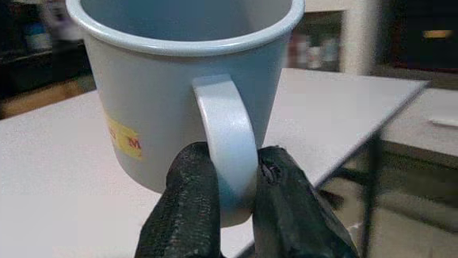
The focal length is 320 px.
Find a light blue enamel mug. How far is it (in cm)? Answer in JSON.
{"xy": [187, 30], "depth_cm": 15.5}
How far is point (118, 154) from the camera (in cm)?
14.3
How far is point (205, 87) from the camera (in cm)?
9.0
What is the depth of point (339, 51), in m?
1.089
